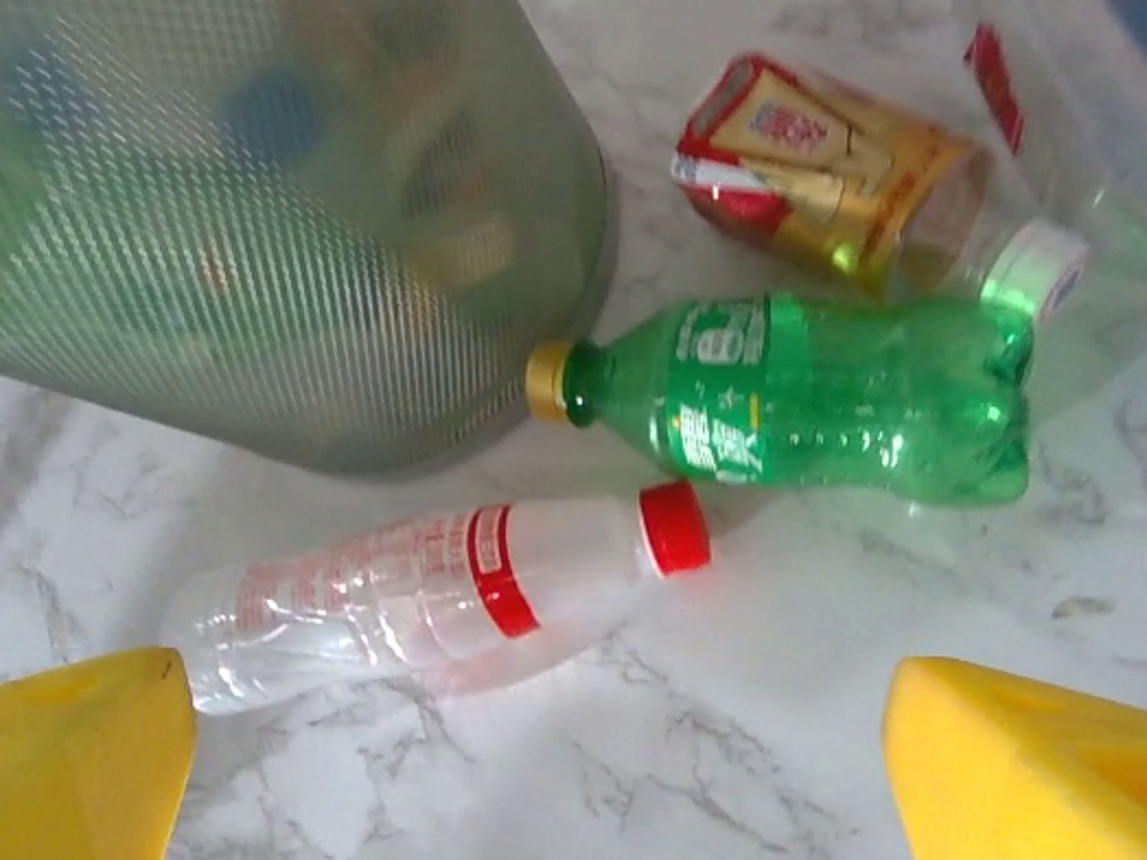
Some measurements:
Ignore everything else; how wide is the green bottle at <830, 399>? Something like 5.9 centimeters.
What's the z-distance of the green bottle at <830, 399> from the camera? 24.7 centimeters or so.
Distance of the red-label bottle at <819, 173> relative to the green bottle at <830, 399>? I get 7.6 centimeters.
